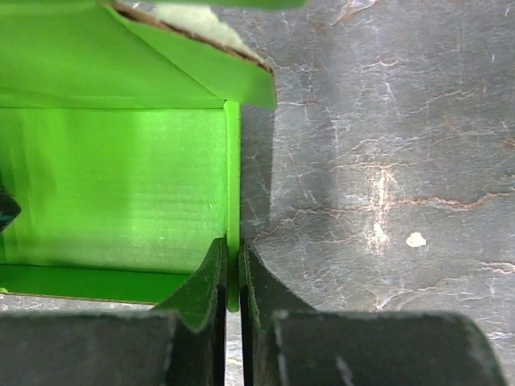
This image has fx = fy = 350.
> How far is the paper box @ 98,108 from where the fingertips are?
The paper box @ 98,108 sits 8.6 centimeters from the gripper's fingertips.
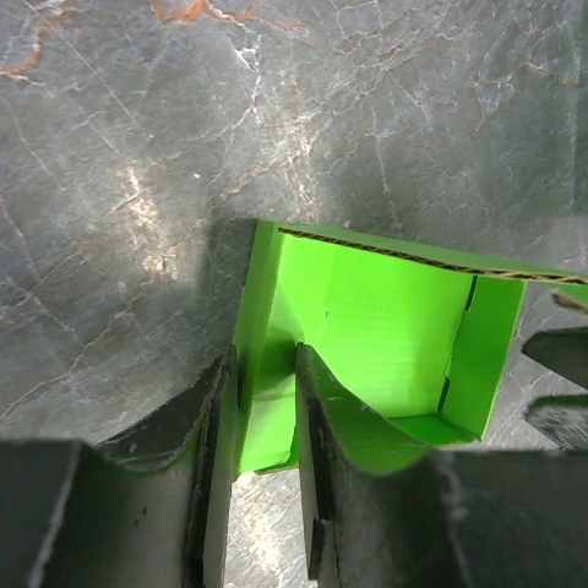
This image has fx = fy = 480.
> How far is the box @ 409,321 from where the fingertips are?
The box @ 409,321 sits 8.6 centimeters from the gripper's fingertips.
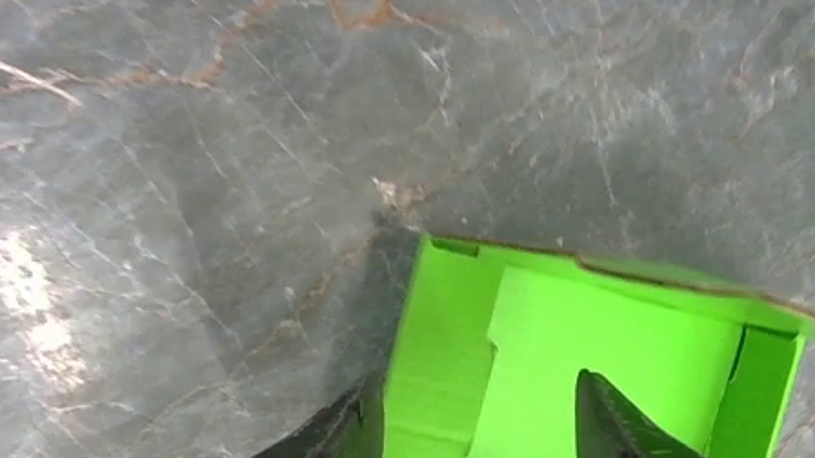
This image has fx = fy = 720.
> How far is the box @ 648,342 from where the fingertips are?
The box @ 648,342 sits 11.5 centimeters from the gripper's fingertips.
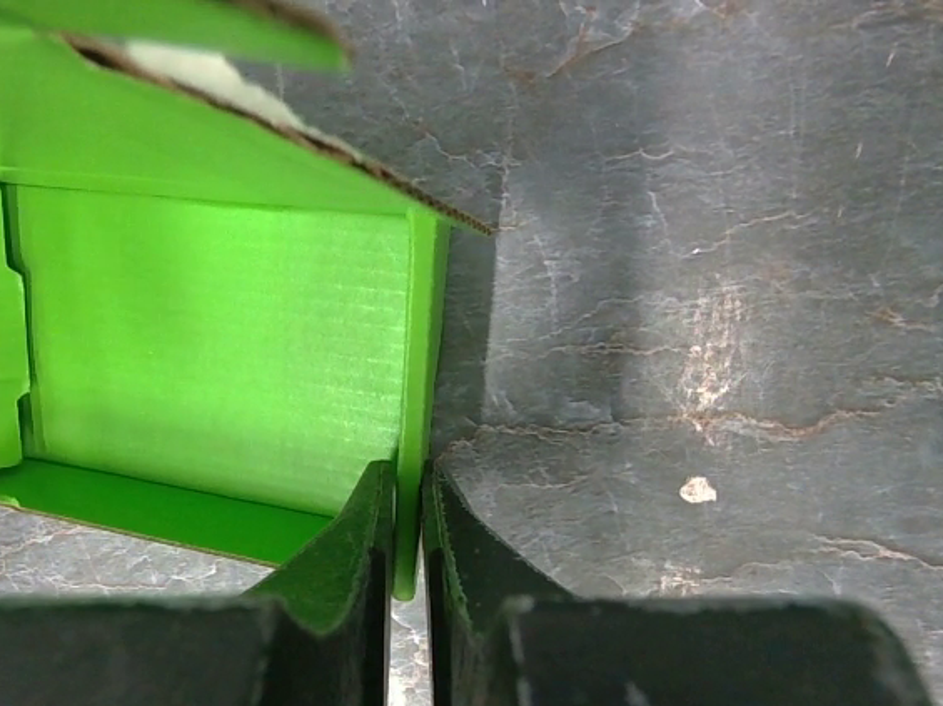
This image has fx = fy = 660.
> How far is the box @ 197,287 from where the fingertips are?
The box @ 197,287 sits 6.8 centimeters from the gripper's fingertips.
